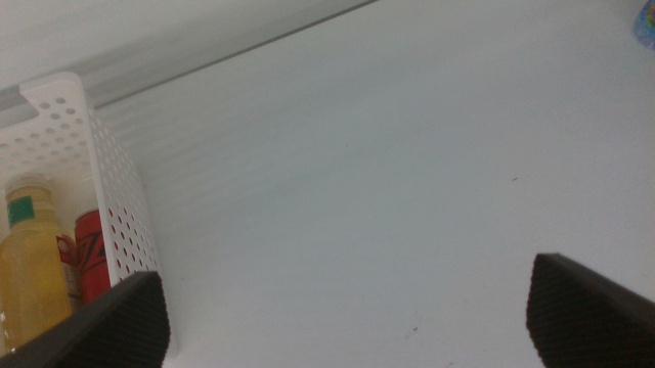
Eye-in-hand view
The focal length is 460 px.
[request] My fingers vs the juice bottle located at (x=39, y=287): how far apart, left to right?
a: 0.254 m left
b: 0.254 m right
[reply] a: 0.254 m left
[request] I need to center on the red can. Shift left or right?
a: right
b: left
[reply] b: left
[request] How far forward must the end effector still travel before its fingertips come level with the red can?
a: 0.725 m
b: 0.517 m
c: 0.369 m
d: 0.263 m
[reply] d: 0.263 m
